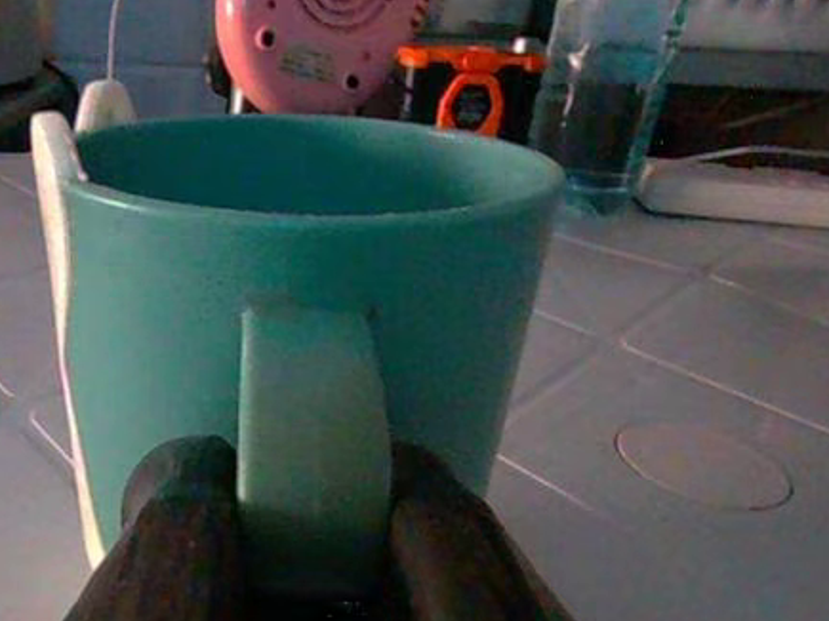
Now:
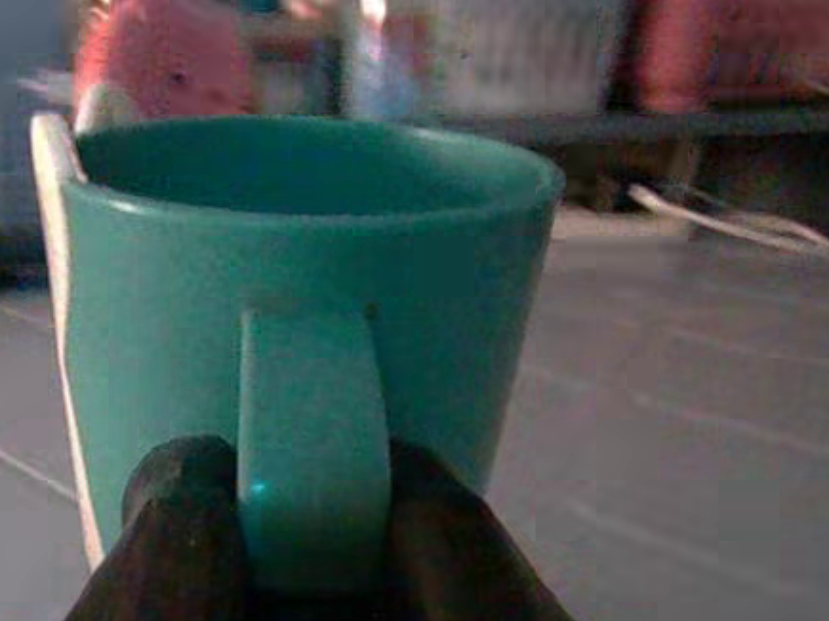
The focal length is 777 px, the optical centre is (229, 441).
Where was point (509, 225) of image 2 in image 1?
on the gripper
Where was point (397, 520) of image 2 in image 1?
on the gripper
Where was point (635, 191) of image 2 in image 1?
out of view
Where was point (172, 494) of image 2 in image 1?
on the gripper
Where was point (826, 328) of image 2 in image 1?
out of view
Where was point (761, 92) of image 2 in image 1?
out of view
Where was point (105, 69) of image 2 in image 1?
out of view
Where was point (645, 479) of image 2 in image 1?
out of view
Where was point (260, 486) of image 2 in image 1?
moved
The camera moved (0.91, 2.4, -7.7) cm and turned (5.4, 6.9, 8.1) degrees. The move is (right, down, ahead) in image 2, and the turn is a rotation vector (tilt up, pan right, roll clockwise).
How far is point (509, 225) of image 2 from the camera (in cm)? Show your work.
Match in image 1: it moves with the camera, so can't triangulate
Depth ≈ 9.5 cm
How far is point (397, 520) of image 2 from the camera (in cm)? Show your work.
Match in image 1: it moves with the camera, so can't triangulate
Depth ≈ 7.1 cm
